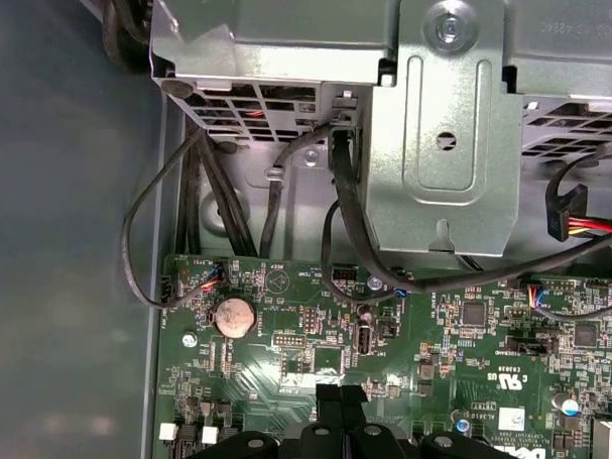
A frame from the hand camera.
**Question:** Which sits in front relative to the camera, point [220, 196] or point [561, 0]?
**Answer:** Point [561, 0]

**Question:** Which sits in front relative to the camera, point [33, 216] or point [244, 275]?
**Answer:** Point [33, 216]

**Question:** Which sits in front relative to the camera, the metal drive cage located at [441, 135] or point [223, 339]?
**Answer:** The metal drive cage located at [441, 135]

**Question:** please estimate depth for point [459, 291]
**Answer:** 205 millimeters

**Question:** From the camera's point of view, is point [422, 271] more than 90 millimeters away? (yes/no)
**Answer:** Yes

